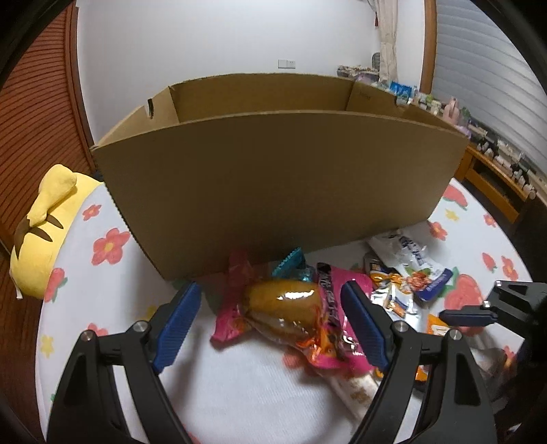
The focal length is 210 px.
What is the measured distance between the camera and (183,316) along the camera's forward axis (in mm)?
87

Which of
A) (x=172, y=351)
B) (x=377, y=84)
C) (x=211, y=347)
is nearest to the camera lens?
(x=172, y=351)

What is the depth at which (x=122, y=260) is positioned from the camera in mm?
169

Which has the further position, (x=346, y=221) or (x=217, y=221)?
(x=346, y=221)

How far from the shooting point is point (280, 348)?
12.5 centimetres

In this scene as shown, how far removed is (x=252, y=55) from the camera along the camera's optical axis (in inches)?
54.64

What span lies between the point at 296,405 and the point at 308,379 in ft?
0.067

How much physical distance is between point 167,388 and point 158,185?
0.430 feet

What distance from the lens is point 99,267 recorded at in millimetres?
161

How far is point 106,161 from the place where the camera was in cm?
7.4

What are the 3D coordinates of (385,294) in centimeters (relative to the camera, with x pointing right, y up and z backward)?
(8.2, -4.9, -13.0)

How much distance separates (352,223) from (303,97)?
0.787ft

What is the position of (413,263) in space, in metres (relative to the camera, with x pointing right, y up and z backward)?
(0.121, -0.032, -0.148)

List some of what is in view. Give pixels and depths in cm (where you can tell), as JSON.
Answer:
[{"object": "yellow plush toy", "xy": [44, 232]}, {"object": "cardboard box", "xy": [274, 184], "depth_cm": 11.5}, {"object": "clear-wrapped brown pastry", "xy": [284, 306]}, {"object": "pink packet", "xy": [328, 328], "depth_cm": 11.6}]

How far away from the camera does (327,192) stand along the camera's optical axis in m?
0.131

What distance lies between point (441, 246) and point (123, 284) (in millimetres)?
338

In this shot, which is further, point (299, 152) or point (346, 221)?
point (346, 221)

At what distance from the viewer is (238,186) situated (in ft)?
0.359
